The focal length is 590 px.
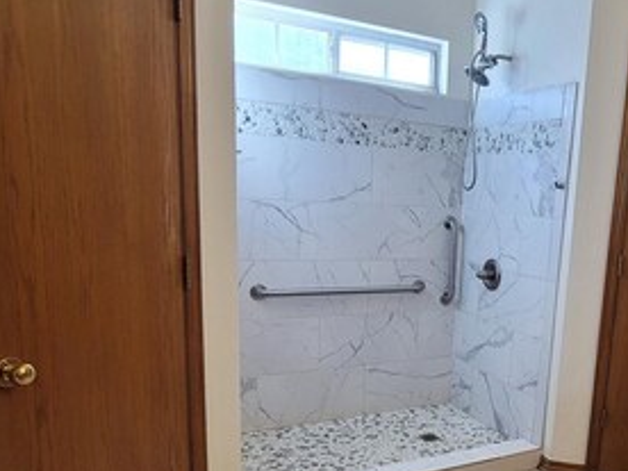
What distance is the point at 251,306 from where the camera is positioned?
125 inches

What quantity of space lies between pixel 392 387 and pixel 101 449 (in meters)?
2.10

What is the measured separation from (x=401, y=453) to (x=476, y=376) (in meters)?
0.69

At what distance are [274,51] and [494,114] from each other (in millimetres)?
1150

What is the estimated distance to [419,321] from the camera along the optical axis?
3.46 metres

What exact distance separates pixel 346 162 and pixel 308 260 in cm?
55

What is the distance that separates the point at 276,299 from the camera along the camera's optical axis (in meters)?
3.20

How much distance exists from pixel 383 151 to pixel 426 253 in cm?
63

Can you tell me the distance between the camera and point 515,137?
296 centimetres

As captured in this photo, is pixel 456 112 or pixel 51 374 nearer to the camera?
pixel 51 374

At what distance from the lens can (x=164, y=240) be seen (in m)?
1.80

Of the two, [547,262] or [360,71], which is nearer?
[547,262]

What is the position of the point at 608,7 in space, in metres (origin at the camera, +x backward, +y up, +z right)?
(-2.37, 0.94, 1.22)

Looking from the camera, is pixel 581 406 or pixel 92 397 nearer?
pixel 92 397

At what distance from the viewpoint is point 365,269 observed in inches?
131

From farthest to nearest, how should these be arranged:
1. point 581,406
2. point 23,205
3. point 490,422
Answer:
point 490,422
point 581,406
point 23,205

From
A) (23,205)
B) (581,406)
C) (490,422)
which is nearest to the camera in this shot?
(23,205)

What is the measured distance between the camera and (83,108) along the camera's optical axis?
1.58 metres

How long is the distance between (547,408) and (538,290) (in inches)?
22.8

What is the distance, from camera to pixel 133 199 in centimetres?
170

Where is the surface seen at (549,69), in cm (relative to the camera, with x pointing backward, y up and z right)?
(-269, 77, 110)

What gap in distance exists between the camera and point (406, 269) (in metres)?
3.40

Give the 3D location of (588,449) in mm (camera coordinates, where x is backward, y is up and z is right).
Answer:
(-2472, -1004, 1283)
